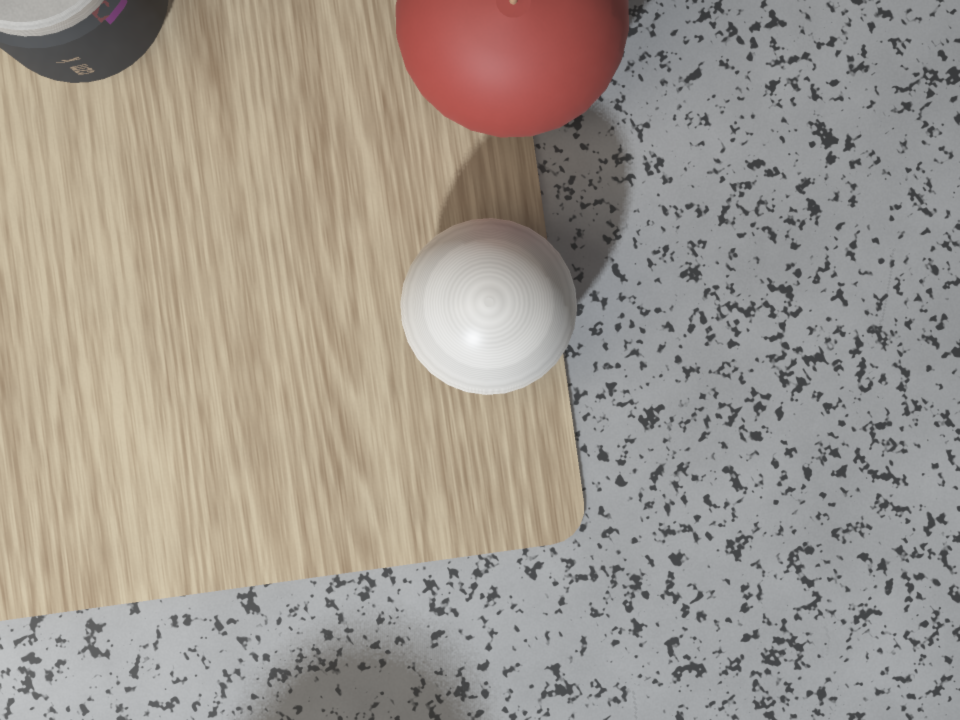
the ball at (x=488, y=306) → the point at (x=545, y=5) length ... 9 centimeters
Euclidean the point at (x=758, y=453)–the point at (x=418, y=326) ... 13 centimeters
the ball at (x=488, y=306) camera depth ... 70 centimeters
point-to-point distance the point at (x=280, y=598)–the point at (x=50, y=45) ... 20 centimeters
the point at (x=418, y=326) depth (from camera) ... 71 centimeters
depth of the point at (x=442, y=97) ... 71 centimeters
